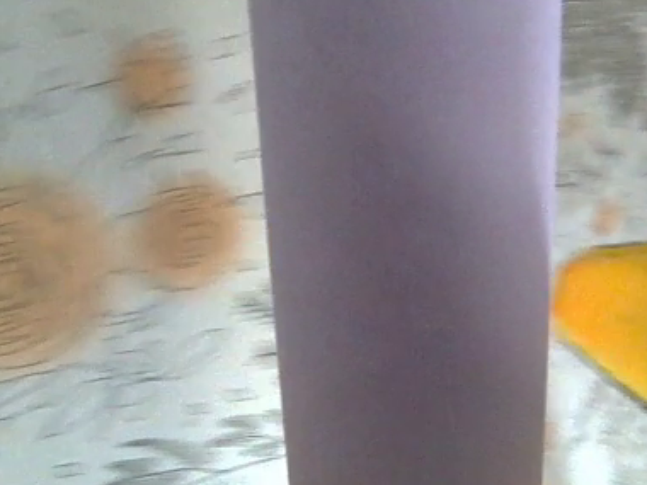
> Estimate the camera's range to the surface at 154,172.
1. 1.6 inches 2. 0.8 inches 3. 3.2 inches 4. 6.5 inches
4
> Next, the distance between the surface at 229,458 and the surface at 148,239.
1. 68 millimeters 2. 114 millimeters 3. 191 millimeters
1
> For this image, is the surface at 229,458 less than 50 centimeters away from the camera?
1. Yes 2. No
1
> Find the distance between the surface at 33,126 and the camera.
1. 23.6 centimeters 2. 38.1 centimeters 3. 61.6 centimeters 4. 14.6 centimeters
4
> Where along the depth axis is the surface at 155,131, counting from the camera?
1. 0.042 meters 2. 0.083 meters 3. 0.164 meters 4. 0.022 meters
3
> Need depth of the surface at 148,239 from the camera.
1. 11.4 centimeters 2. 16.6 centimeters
2
